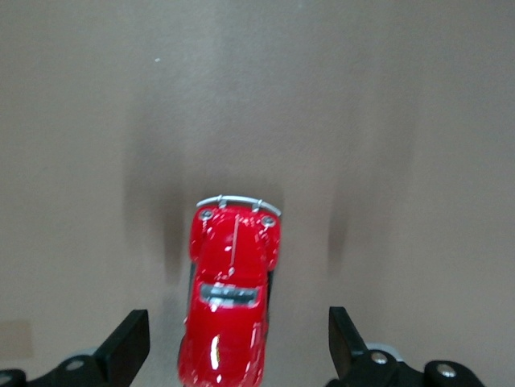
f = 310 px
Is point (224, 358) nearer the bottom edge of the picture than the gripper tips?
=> Yes.
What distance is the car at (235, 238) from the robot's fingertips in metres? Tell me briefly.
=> 0.049m from the fingertips.
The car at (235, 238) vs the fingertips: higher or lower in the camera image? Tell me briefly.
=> In the camera image, the car at (235, 238) appears higher than the fingertips.
